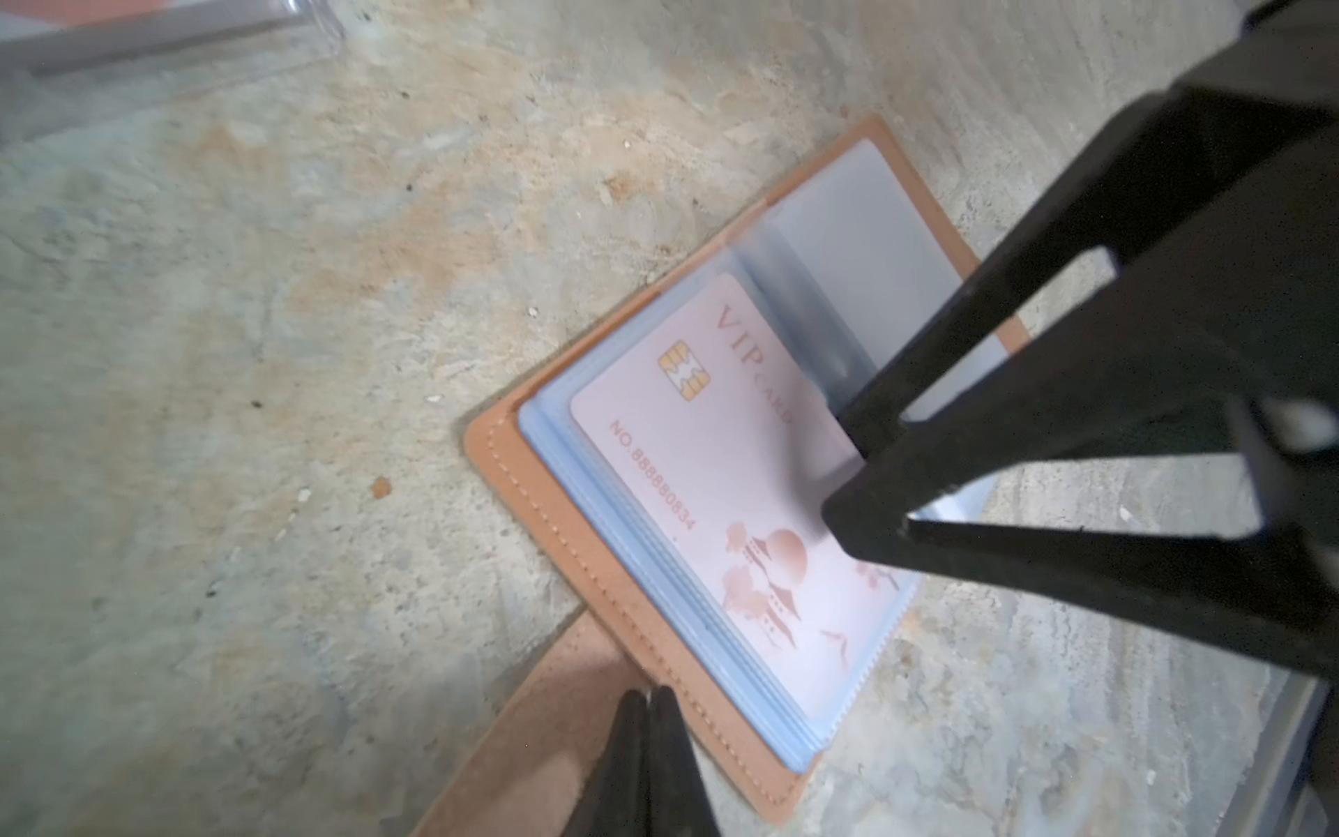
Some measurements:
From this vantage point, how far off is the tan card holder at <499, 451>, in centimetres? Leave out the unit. 9.2
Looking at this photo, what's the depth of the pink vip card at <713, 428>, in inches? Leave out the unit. 4.2
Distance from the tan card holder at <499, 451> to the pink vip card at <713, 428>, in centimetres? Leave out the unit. 4.7
